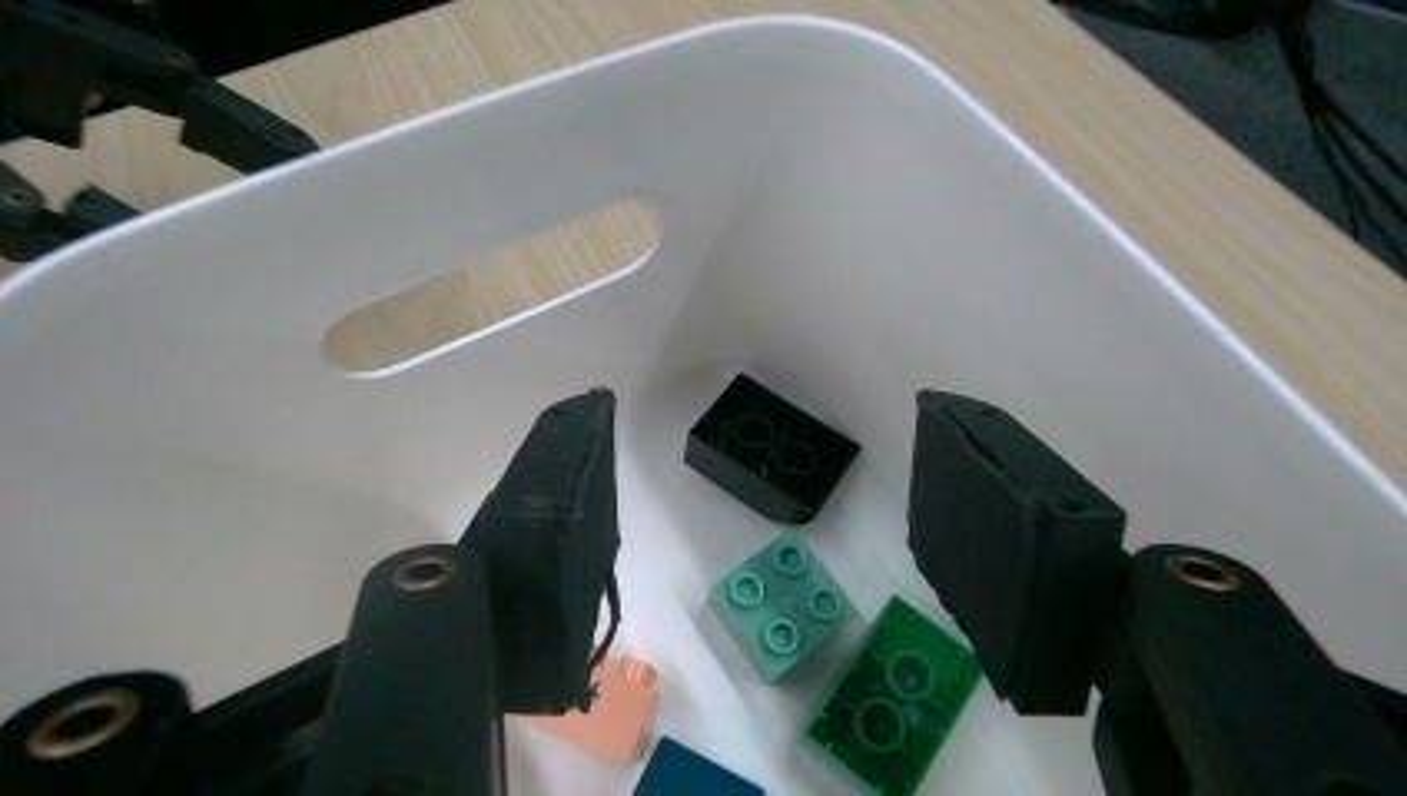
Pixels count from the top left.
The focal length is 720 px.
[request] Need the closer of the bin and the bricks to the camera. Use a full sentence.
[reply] Looking at the bin and the bricks, what sits nearer the lens is the bin.
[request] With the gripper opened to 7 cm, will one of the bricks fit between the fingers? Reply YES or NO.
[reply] YES
